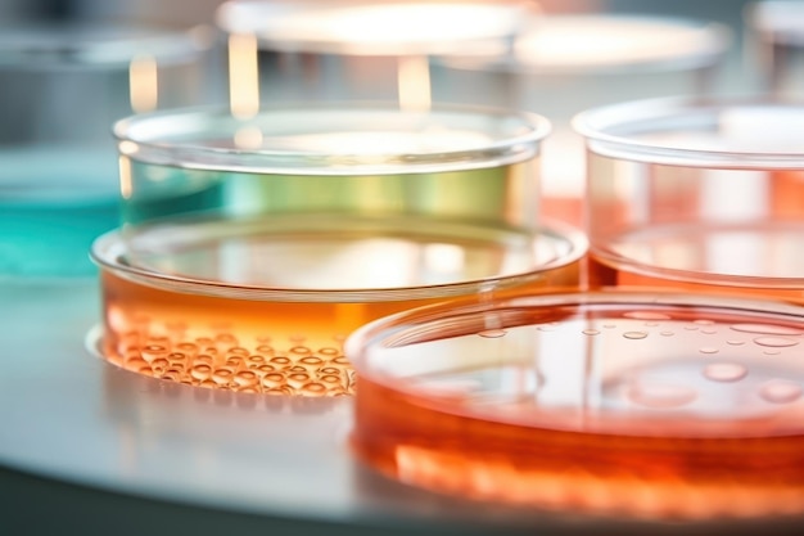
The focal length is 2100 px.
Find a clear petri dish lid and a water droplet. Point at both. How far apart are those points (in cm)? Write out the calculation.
Clear petri dish lid: pixel (334, 138), depth ≈ 47.0 cm
Water droplet: pixel (660, 395), depth ≈ 34.8 cm
Difference in the image plane ≈ 7.7 cm
Depth difference = 47.0 − 34.8 = 12.2 cm
Distance = √(difference in the image plane² + depth difference²) = √(7.7² + 12.2²) = 14.4 cm
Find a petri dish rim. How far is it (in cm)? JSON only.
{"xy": [179, 283], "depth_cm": 39.0}
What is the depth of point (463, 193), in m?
0.438
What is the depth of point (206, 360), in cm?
38.3
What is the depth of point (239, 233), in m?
0.447
